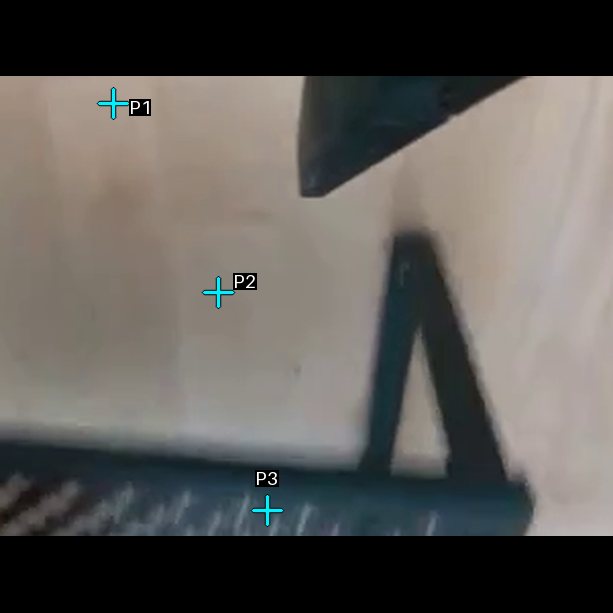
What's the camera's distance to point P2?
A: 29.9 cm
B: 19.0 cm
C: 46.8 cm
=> A
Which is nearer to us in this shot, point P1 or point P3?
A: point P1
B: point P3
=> B
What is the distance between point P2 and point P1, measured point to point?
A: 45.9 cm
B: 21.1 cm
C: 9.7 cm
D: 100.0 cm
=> C
